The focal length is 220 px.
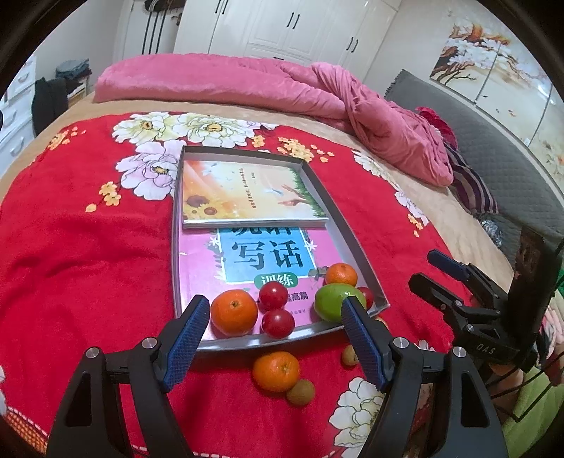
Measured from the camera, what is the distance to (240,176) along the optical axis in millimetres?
322

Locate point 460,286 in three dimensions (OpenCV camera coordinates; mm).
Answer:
(385, 95, 332)

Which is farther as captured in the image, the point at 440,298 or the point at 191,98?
the point at 191,98

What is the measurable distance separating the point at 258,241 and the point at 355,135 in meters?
0.703

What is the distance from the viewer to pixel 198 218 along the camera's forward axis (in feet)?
0.775

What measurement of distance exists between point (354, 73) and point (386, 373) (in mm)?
3175

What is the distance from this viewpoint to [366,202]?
0.398 m

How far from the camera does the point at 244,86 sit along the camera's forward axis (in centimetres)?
55.0

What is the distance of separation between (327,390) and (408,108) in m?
2.171

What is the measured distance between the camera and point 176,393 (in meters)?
0.130

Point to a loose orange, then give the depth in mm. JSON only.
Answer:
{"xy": [275, 372], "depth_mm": 152}

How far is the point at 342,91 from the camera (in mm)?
693

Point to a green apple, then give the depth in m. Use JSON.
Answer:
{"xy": [331, 301], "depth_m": 0.199}

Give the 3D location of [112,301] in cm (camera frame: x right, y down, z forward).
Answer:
(-15.9, 5.8, 16.0)

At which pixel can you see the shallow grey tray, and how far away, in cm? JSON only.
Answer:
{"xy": [356, 243], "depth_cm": 28.0}

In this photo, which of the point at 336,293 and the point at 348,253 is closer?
the point at 336,293

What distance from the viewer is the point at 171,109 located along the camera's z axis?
1.501 feet

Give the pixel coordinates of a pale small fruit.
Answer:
[350, 355]

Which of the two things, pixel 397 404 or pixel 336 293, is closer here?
pixel 397 404

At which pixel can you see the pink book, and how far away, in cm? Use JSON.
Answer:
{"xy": [246, 261], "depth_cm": 23.9}

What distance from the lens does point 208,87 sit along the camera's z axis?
0.508m

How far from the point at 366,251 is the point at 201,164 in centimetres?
28.9

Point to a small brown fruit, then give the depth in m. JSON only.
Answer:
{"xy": [300, 392], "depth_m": 0.159}
